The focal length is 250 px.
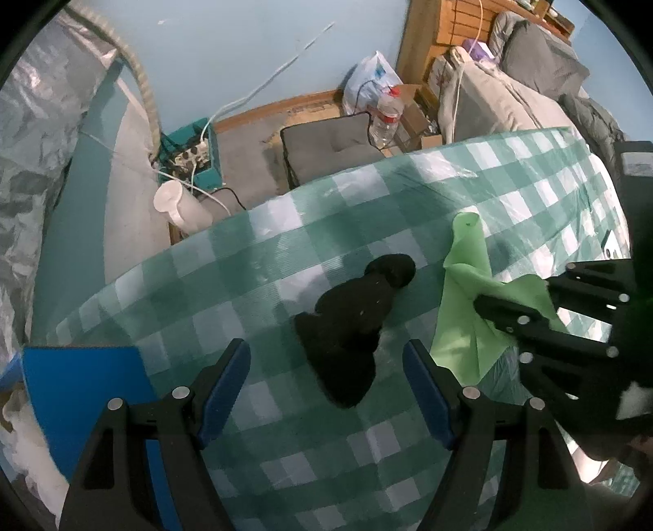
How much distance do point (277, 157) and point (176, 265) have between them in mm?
958

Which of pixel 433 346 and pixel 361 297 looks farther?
pixel 433 346

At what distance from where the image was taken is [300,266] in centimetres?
16.5

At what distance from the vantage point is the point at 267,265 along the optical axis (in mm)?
165

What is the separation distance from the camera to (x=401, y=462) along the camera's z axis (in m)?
0.137

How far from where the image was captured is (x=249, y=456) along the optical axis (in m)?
0.138

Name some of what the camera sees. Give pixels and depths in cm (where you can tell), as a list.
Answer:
- black sock (347, 327): 12.0 cm
- blue box (78, 392)

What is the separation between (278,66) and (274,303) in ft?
3.550

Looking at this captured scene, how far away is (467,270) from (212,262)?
0.174m

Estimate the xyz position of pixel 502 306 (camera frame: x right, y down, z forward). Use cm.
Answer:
(11.0, 2.0, 12.5)

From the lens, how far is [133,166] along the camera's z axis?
0.636m

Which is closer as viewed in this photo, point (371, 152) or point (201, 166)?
point (371, 152)

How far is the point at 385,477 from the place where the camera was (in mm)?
134

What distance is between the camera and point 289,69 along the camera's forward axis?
2.595 ft

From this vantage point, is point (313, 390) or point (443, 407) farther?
point (313, 390)

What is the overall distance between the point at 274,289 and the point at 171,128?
1176 millimetres

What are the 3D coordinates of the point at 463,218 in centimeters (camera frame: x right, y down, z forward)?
(10.3, -4.2, 16.2)

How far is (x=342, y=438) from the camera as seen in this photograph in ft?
0.467
